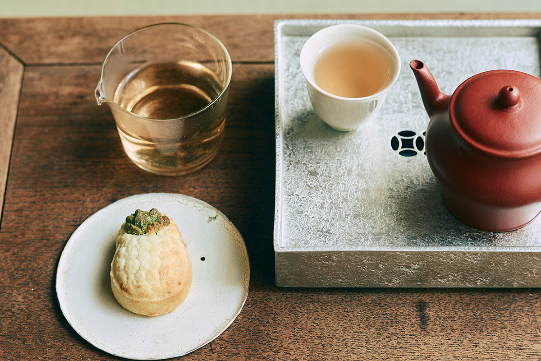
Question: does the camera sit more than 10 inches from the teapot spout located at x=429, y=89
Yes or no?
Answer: yes

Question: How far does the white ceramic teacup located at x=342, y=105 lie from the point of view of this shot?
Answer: 45.5 centimetres

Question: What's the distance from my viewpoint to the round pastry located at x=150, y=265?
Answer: 43.8 centimetres

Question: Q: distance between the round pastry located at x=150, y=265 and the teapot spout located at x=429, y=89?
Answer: 20.4 centimetres

